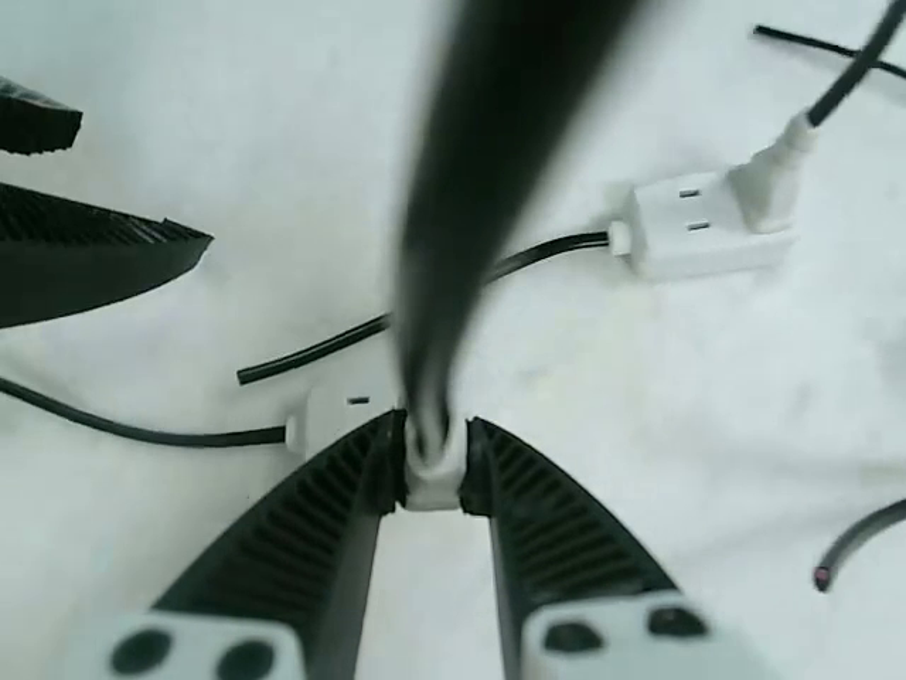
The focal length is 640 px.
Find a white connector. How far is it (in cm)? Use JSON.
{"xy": [725, 220], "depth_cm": 21.5}
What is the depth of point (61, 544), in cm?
21.4
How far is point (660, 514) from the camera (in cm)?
19.6
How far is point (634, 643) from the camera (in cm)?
7.3
